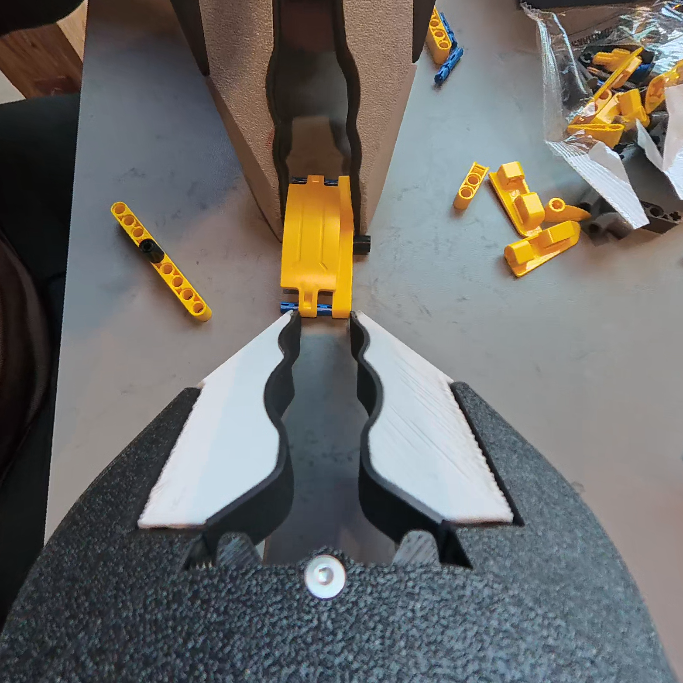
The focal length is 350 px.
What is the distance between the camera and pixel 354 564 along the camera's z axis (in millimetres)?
131

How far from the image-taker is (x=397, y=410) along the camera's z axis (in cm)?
8.8

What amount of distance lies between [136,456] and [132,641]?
3.7cm

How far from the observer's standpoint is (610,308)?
0.531 ft

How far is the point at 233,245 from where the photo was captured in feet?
0.548

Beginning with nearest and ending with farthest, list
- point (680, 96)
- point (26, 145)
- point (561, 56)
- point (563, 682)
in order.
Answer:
point (563, 682), point (680, 96), point (561, 56), point (26, 145)

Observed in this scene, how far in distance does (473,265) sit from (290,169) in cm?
10.2

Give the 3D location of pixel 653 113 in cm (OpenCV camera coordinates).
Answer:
(15.0, -11.0, 18.0)

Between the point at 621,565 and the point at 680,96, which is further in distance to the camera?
the point at 680,96

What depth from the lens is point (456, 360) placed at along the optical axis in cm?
15.4

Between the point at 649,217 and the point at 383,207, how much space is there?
0.119 metres

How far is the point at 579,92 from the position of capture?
18.6 cm

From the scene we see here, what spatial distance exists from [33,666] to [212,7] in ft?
0.561

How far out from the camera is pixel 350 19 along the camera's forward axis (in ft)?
0.403

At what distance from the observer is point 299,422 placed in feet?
0.476

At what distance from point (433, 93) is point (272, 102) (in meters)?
0.106

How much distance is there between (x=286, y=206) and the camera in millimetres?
158

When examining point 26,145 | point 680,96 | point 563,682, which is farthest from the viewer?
point 26,145

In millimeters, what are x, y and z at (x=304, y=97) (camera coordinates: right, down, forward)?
(-21, -131, 192)

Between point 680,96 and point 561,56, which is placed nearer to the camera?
point 680,96

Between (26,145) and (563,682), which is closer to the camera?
(563,682)

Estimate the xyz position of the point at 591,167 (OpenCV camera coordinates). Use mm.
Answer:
(112, -78, 165)

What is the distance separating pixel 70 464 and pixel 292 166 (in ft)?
0.552
